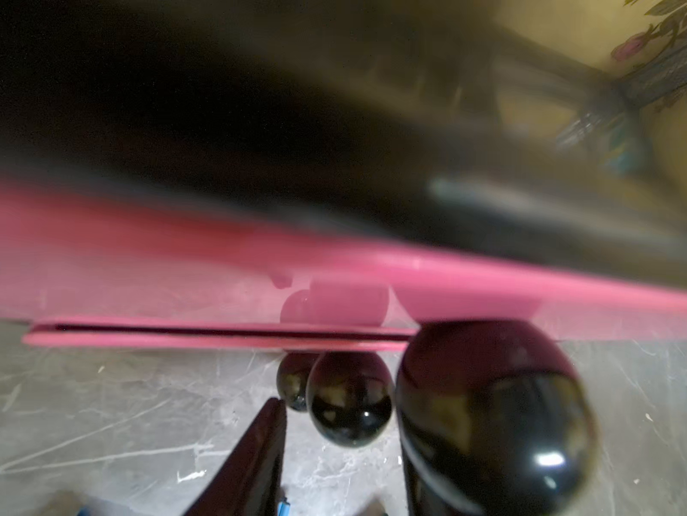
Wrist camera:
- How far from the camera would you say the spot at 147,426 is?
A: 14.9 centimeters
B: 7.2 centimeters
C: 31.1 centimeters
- A
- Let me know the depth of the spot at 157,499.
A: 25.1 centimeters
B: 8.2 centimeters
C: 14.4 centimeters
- C
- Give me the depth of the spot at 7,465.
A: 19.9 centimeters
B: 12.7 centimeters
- B
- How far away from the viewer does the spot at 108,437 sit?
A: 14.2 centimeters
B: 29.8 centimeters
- A
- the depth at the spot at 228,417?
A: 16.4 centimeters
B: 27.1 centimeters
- A
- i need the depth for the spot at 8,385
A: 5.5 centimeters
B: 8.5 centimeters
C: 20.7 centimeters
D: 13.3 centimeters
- D
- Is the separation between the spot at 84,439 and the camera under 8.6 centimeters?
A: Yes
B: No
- B
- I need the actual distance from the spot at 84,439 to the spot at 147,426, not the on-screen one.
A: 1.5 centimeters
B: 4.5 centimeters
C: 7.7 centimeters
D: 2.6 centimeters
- D
